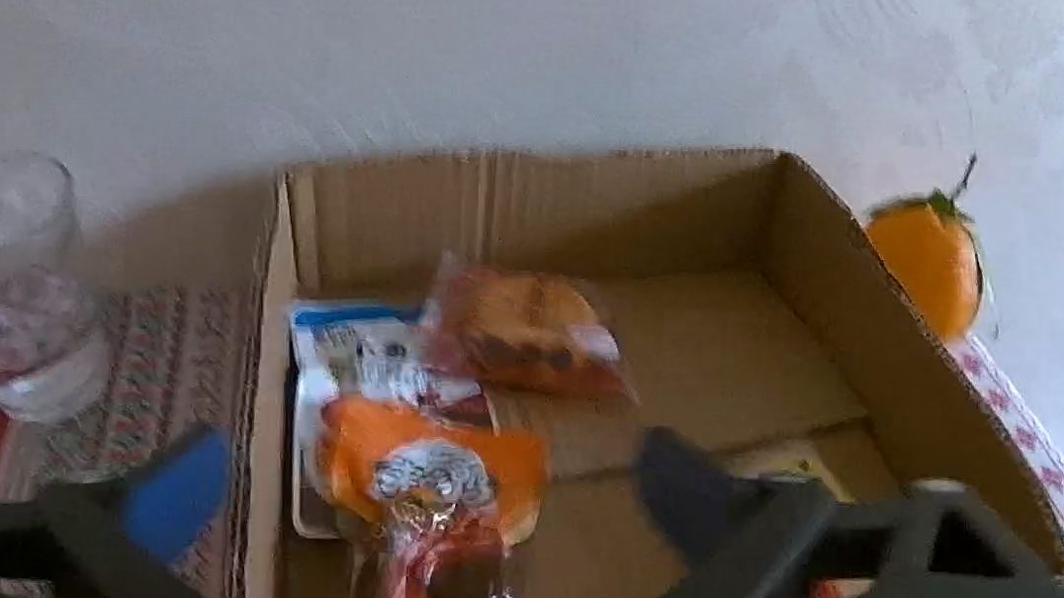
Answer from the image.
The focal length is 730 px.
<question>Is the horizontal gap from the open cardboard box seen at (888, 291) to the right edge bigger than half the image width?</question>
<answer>No.</answer>
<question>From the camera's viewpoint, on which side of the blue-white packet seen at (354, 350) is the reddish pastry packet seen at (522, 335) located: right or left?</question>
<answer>Right.</answer>
